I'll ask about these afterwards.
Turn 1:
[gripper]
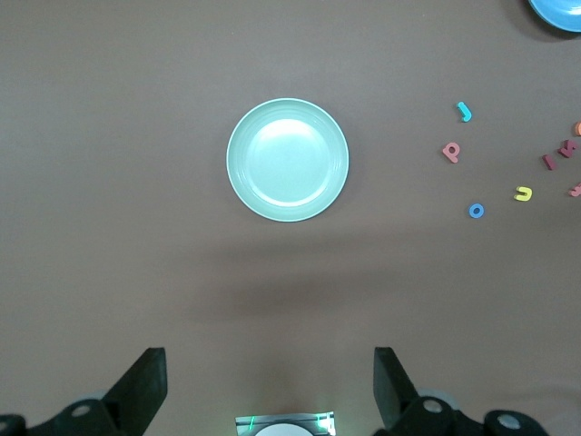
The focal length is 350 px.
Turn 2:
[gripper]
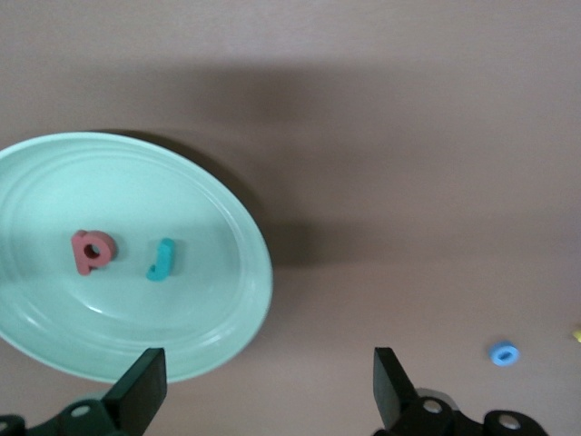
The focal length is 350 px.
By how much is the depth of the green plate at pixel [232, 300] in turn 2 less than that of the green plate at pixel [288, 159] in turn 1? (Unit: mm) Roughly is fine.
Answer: 324mm
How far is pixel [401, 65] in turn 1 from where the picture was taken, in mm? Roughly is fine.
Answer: 562mm
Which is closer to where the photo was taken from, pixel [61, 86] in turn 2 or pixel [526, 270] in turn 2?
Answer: Pixel [61, 86] in turn 2
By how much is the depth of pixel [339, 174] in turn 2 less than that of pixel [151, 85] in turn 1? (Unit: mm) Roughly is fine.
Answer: 334mm
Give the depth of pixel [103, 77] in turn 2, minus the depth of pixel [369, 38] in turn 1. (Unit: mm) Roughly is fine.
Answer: -357mm
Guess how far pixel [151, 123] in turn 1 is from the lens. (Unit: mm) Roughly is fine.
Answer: 582mm
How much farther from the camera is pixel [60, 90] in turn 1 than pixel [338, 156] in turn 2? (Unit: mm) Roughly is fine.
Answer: 342mm
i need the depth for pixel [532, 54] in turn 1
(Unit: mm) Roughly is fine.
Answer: 557mm
